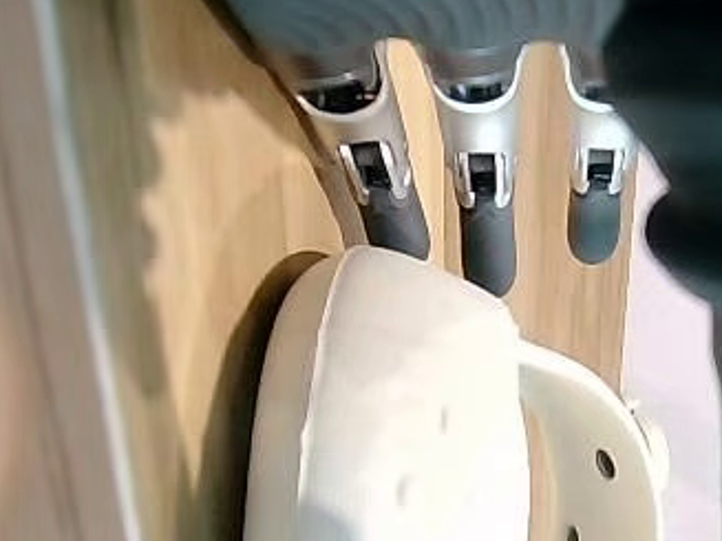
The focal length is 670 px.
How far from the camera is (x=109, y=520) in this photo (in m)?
0.068

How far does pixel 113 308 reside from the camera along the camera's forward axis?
67 millimetres

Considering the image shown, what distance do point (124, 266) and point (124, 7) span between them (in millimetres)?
22

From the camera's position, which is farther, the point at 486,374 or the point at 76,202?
the point at 486,374

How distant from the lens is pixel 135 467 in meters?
0.069

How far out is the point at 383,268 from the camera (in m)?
0.090

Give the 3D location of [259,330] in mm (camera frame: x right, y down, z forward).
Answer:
(-13, 8, 92)

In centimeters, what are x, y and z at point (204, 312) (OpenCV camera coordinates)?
(-1.7, 0.5, 8.1)

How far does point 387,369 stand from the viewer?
8.1 cm

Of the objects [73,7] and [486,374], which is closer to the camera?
[73,7]

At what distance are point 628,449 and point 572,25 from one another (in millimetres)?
111

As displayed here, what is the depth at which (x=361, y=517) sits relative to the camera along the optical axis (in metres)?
0.074

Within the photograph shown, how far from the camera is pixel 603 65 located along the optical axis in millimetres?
63

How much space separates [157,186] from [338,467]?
0.034 metres

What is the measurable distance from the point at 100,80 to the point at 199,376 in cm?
3.1

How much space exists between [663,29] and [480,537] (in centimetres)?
6.2

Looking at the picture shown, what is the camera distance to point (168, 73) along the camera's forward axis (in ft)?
0.249

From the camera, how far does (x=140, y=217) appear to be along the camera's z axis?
71 millimetres

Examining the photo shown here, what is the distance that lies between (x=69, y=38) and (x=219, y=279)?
0.030m

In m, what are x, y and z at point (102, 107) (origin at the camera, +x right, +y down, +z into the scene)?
(-0.021, -0.013, 0.066)
